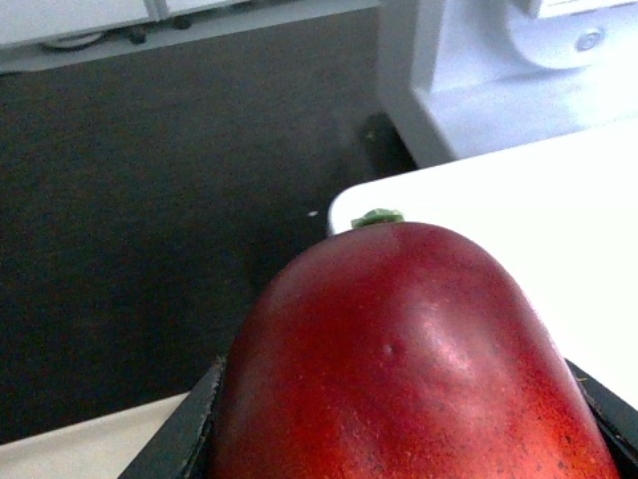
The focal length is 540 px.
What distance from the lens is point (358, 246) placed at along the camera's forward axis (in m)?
0.087

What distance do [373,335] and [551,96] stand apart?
291 millimetres

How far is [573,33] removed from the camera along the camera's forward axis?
0.920 ft

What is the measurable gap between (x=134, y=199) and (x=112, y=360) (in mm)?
121

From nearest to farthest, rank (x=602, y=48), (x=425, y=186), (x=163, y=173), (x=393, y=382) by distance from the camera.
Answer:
(x=393, y=382), (x=425, y=186), (x=602, y=48), (x=163, y=173)

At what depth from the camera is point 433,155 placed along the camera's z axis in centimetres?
32.0

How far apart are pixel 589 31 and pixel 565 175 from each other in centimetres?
10.3

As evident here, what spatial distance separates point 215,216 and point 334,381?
11.65 inches

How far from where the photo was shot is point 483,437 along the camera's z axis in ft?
0.204

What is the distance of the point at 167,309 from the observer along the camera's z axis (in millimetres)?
314

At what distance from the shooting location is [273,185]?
36.9 cm

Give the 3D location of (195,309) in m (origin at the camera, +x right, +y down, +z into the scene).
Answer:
(-0.071, 0.041, 0.312)

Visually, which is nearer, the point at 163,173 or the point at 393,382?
the point at 393,382

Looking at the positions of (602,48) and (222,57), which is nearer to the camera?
(602,48)

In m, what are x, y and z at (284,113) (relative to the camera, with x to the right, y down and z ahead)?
(-0.026, -0.097, 0.413)

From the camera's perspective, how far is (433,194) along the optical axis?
0.766ft

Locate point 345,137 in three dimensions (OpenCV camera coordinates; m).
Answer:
(0.020, -0.075, 0.392)

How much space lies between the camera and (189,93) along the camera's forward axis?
17.20 inches

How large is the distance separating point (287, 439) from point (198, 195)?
31.6cm

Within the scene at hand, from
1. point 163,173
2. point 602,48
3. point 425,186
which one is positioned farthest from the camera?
point 163,173

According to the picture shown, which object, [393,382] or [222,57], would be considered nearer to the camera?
[393,382]

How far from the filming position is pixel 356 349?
72mm
